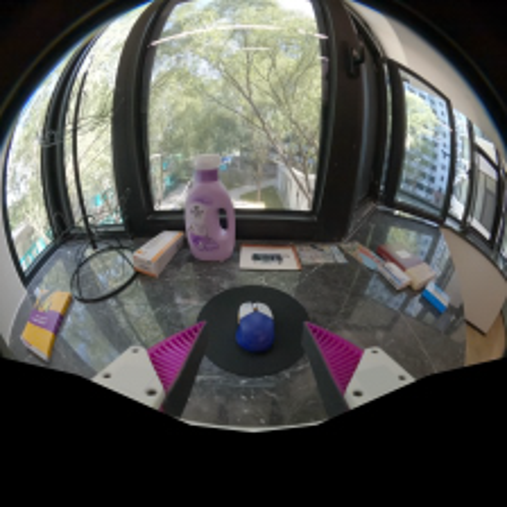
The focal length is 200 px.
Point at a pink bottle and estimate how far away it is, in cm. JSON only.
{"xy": [209, 241], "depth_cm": 48.7}
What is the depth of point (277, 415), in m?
0.207
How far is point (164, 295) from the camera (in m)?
0.406
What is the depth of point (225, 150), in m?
0.523
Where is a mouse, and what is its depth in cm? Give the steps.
Position in the image: (256, 322)
Opposite edges: (238, 327), (272, 327)
Size in pixels = 272 − 238 = 34 px
Physical size ≈ 5.5 cm
Distance from the camera = focal length × physical size / size in pixels = 200 × 5.5 / 34 = 32.4 cm
